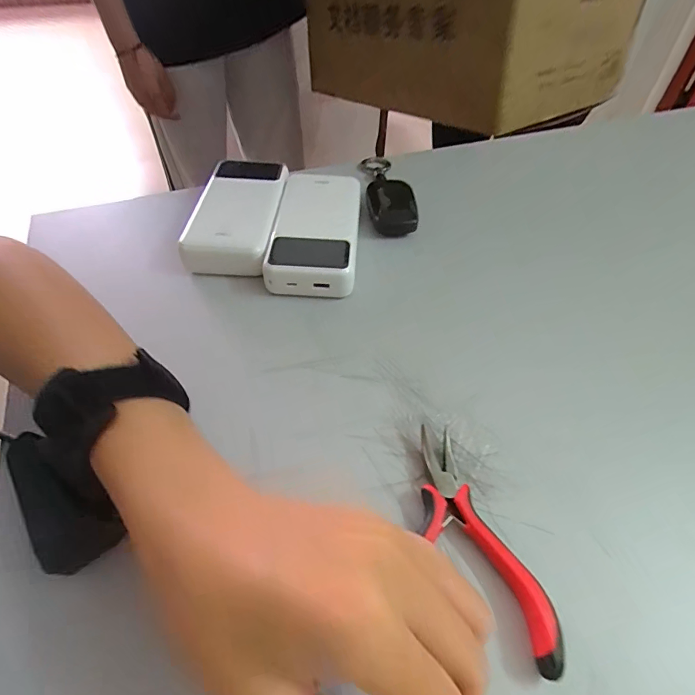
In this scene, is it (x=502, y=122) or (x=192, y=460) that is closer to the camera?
(x=192, y=460)

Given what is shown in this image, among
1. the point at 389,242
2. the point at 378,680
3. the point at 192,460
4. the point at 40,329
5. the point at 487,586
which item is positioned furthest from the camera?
the point at 389,242

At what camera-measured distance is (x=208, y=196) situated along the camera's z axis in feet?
1.231

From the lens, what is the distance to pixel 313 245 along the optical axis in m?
0.342

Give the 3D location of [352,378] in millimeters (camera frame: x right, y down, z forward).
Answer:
(4, 21, 288)

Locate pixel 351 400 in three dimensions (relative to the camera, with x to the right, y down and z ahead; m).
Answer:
(0.002, 0.033, 0.270)

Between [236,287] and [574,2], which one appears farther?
[574,2]

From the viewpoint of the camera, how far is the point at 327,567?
0.440 ft

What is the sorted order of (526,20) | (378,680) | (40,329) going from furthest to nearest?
1. (526,20)
2. (40,329)
3. (378,680)

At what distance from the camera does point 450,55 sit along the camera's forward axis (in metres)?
0.570

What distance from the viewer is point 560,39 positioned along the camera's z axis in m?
0.542

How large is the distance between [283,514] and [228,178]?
1.067 feet

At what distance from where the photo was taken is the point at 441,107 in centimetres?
63.8

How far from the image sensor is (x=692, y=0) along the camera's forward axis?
139.6 cm

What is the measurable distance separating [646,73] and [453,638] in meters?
2.065

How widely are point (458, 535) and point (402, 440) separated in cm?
6.1

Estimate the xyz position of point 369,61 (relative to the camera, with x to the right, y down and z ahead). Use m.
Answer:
(0.032, -0.410, 0.621)

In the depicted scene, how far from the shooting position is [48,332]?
23.0 cm

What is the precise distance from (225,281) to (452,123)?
0.489 metres

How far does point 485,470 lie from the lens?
9.63 inches

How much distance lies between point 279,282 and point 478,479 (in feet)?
0.636

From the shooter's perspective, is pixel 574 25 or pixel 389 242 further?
pixel 574 25

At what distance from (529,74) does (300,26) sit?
0.465 metres
